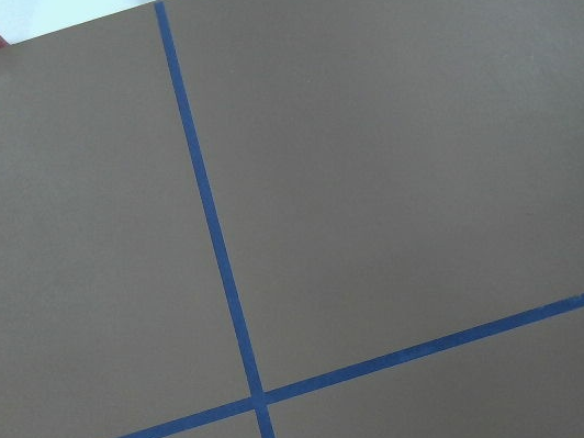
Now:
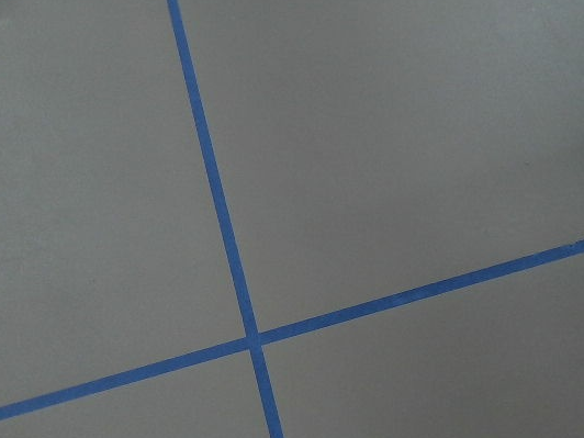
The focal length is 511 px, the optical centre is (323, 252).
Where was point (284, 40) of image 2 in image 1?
[284, 92]
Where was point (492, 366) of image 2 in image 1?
[500, 423]
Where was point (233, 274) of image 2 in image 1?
[237, 332]
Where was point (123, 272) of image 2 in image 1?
[127, 332]
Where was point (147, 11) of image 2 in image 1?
[147, 65]
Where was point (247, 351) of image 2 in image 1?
[252, 411]
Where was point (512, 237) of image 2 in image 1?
[517, 290]
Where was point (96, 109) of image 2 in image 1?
[97, 165]
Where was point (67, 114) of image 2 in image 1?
[69, 171]
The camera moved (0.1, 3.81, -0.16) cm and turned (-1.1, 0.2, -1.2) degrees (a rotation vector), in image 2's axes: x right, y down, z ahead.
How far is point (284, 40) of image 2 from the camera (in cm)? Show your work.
Match in image 1: (284, 92)
Lens distortion: small
With the camera's turn undone = (284, 92) rotated by (1.1, -0.2, 1.2) degrees = (285, 80)
Parallax in y = 80 − 40 = 40 px
Pixels from centre = 80 − 252 = -172 px
Depth = (focal length × move down − pixels from centre × move ahead) / parallax = (511 × 3.81 − (-172) × (-0.16)) / 40 = (1946.91 − 27.52) / 40 = 1919.39 / 40 = 48.0 cm
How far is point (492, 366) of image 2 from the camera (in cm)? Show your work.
Match in image 1: (500, 423)
Lens distortion: small
With the camera's turn undone = (500, 423) rotated by (1.1, -0.2, 1.2) degrees = (493, 416)
Parallax in y = 416 − 366 = 50 px
Pixels from centre = 416 − 252 = 164 px
Depth = (focal length × move down − pixels from centre × move ahead) / parallax = (511 × 3.81 − 164 × (-0.16)) / 50 = (1946.91 − (-26.24)) / 50 = 1973.15 / 50 = 39.5 cm
